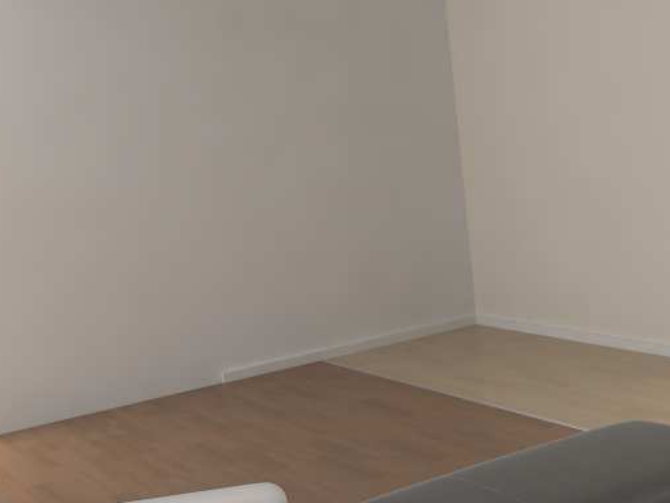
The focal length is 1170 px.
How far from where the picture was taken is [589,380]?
237 inches

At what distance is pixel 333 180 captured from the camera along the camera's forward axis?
7362mm

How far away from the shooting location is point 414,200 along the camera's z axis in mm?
7663

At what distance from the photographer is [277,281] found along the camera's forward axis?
23.6 ft

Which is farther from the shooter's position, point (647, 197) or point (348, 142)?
point (348, 142)

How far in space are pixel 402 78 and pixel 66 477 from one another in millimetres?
3462

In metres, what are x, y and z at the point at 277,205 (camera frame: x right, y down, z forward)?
(-0.34, -0.28, 7.19)

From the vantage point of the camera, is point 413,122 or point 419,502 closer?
point 419,502

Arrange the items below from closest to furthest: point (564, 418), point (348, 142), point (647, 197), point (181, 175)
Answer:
point (564, 418)
point (647, 197)
point (181, 175)
point (348, 142)

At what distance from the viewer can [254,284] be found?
7.13 meters

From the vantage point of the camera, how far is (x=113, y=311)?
6720 mm

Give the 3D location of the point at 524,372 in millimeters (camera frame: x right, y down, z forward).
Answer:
(1052, 669, 6379)

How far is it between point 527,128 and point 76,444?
325cm

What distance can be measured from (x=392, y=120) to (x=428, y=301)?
1.22 meters

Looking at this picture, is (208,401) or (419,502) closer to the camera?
(419,502)

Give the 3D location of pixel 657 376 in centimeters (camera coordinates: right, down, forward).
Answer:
(168, 65, 594)

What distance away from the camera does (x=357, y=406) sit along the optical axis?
6.09 m

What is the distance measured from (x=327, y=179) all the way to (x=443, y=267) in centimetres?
105

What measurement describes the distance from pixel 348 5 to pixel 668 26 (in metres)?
2.14

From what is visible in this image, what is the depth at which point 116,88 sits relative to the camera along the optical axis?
668 cm

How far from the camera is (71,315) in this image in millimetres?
6605

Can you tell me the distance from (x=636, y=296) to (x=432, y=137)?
1886mm

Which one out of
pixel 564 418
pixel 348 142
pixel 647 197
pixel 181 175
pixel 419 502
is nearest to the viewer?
pixel 419 502
